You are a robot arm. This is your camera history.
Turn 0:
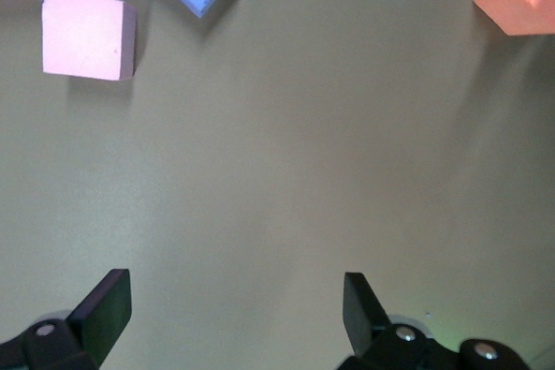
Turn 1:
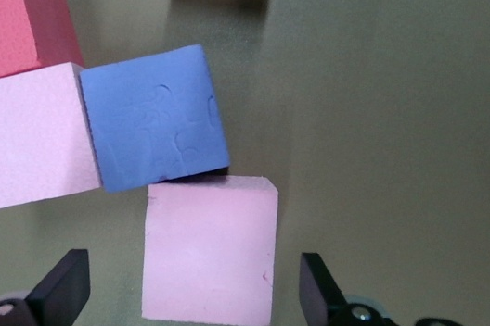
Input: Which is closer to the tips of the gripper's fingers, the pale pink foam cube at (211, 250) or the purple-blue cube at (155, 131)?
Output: The pale pink foam cube.
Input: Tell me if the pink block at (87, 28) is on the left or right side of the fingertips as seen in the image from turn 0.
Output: Left.
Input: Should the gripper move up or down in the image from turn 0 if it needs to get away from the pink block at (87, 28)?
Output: Down.
